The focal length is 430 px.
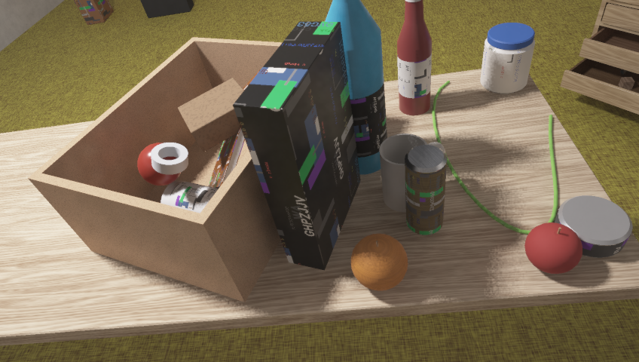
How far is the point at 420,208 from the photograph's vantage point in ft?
1.93

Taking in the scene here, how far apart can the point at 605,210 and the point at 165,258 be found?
0.60m

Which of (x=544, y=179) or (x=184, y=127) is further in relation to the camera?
(x=184, y=127)

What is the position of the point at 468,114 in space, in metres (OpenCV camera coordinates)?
(0.279, -0.125, 0.811)

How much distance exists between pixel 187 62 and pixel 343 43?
37.5cm

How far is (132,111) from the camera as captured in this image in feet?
2.37

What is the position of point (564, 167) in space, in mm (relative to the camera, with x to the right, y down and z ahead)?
(386, -21, 681)

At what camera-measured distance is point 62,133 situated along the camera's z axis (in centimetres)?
98.9

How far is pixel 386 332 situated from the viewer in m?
1.21

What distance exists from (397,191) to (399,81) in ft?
0.86

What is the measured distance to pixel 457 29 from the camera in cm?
234.4

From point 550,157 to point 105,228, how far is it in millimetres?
690

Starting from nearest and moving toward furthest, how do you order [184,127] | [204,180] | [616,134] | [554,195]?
[554,195], [204,180], [184,127], [616,134]

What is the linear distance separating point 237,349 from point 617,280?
0.99 meters

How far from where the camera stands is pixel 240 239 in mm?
560

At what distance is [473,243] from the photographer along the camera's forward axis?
0.61 metres

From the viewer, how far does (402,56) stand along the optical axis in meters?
0.76

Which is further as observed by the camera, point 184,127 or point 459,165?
point 184,127

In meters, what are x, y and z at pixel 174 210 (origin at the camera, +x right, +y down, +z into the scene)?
(-0.169, 0.035, 0.504)

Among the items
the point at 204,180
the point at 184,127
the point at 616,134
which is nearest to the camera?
the point at 204,180

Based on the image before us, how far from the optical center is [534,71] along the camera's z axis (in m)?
1.96

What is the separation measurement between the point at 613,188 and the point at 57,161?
157.3 cm
